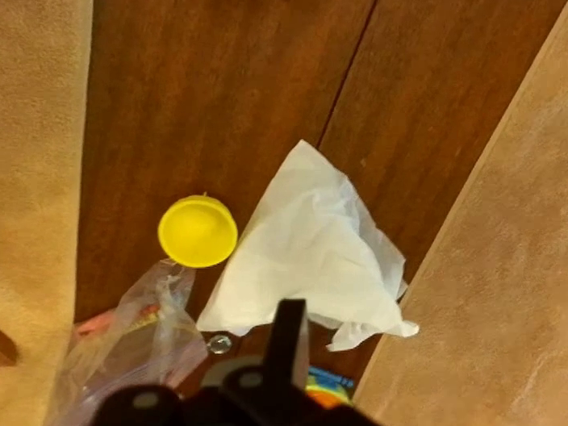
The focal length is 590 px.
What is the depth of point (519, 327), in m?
0.609
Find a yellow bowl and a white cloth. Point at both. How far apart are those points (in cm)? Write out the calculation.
Yellow bowl: pixel (198, 231), depth ≈ 47.6 cm
White cloth: pixel (314, 252), depth ≈ 51.6 cm
Gap across the image ≈ 9.2 cm
Depth gap = 51.6 − 47.6 = 4.0 cm
Distance = √(gap across the image² + depth gap²) = √(9.2² + 4.0²) = 10.0 cm
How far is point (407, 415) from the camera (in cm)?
63.9
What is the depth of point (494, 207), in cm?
53.9
